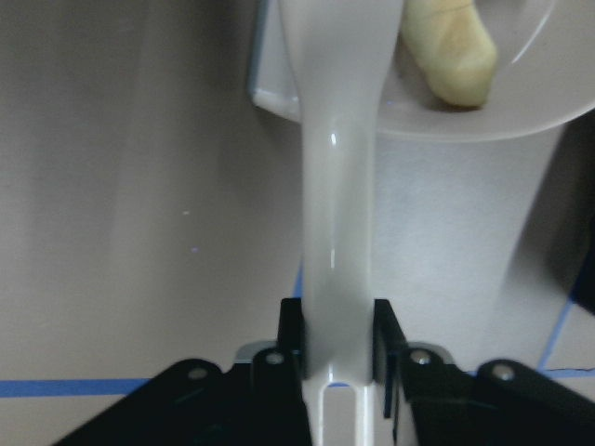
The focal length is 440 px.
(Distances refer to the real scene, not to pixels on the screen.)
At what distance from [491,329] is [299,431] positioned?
0.927 ft

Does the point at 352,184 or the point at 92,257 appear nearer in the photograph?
the point at 352,184

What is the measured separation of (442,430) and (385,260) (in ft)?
0.622

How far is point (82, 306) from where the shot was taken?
21.2 cm

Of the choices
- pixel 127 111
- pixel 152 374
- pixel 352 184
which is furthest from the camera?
pixel 152 374

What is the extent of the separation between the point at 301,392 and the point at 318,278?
4.3 centimetres

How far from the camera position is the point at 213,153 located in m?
0.209

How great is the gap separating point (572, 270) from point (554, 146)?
107 mm

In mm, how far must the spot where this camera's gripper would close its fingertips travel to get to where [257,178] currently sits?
93

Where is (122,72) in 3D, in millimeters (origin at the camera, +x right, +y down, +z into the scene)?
(-78, -64, 184)

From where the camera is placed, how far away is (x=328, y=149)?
0.129 metres

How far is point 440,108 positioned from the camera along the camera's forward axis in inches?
9.40

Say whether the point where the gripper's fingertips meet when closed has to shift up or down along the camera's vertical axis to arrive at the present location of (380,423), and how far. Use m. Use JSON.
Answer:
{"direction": "down", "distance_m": 0.066}

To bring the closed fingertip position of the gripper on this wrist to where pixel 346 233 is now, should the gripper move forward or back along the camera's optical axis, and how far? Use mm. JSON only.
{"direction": "back", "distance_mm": 28}

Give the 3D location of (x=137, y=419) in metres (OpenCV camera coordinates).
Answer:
(-0.035, 0.041, 0.090)

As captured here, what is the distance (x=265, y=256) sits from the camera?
23.7 centimetres

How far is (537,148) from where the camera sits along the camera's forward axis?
0.913 feet

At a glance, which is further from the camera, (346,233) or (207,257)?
(207,257)

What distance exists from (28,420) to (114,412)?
0.582 ft

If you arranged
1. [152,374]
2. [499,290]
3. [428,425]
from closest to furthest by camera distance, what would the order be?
1. [428,425]
2. [152,374]
3. [499,290]

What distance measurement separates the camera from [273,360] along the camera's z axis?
11.3 centimetres

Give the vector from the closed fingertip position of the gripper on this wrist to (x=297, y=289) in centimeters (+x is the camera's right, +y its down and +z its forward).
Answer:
(-1.5, 0.1, 9.2)

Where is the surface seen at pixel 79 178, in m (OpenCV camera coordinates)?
(-0.100, -0.019, 0.193)

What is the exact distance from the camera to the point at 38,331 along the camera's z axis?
0.209 metres

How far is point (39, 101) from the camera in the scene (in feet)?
0.583

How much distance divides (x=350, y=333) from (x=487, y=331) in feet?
0.746

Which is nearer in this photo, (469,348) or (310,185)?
(310,185)
